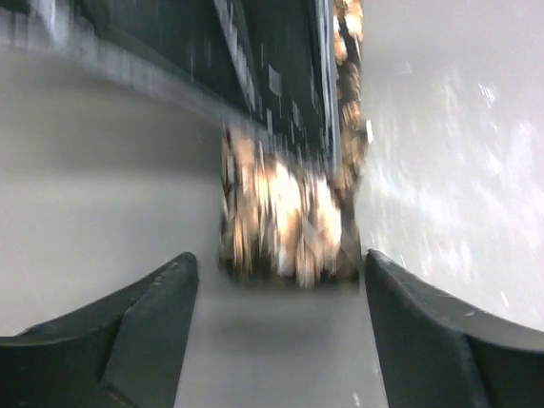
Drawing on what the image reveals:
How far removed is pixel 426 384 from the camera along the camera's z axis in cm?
8.4

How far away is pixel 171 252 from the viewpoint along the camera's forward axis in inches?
6.09

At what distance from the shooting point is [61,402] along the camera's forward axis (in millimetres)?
61

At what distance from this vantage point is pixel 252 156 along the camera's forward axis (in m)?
0.128

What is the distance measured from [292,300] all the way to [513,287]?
0.089 m

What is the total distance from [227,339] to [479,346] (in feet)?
0.365

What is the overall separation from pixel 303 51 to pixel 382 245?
0.277ft

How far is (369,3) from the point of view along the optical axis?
0.493 ft

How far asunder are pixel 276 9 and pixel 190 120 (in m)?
0.073

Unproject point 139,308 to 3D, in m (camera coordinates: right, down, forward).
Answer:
(-0.033, 0.026, 0.091)

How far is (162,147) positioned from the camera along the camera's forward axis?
0.155 metres

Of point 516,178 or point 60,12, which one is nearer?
point 60,12

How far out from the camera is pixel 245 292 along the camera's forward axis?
15.3 centimetres

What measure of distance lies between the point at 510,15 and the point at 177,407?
210 millimetres

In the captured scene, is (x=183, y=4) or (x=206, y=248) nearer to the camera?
(x=183, y=4)

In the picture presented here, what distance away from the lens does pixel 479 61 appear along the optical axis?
147mm

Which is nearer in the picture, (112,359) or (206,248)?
(112,359)

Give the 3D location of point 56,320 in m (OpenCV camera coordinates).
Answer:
(-0.048, 0.026, 0.082)

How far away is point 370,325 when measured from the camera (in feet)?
0.490

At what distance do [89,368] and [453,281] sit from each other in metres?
0.133

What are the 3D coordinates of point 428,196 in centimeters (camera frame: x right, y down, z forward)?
(6.3, -0.3, 14.8)
